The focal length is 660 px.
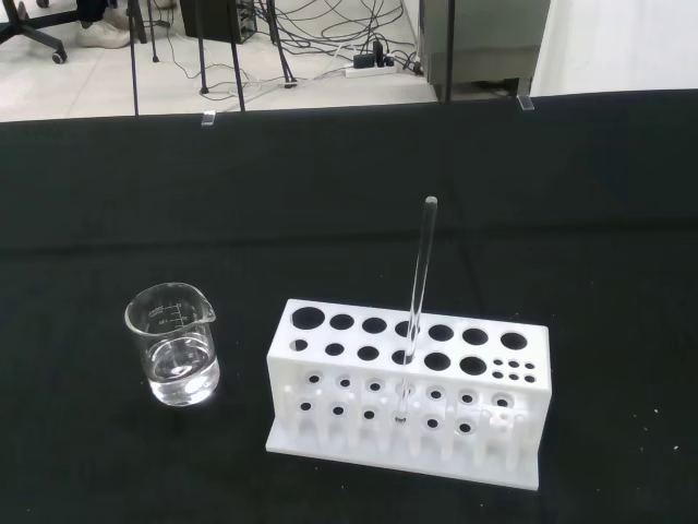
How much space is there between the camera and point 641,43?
4.526 ft

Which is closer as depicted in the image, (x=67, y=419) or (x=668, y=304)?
(x=67, y=419)

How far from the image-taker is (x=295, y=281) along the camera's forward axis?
0.746 metres

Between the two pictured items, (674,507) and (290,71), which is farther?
(290,71)

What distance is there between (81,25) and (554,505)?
3.217 metres

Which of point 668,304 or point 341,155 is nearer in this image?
point 668,304

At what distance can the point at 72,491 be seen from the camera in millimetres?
555

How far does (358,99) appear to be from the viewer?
8.553ft

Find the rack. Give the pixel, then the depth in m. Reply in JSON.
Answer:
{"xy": [409, 394], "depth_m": 0.557}

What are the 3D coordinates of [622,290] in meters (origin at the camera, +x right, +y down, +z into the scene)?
(0.289, 0.030, 0.720)

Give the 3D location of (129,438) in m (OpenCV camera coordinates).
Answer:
(-0.197, 0.155, 0.593)

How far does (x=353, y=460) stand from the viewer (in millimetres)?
566

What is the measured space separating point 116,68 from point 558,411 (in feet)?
9.071

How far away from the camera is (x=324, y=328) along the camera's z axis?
566 mm

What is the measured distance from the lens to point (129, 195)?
0.881m

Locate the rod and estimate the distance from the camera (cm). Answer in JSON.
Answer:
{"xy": [417, 295], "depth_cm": 48.7}

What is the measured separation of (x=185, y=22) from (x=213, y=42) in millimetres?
189

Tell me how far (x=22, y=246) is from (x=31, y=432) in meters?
0.289

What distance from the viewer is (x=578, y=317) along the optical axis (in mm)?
692
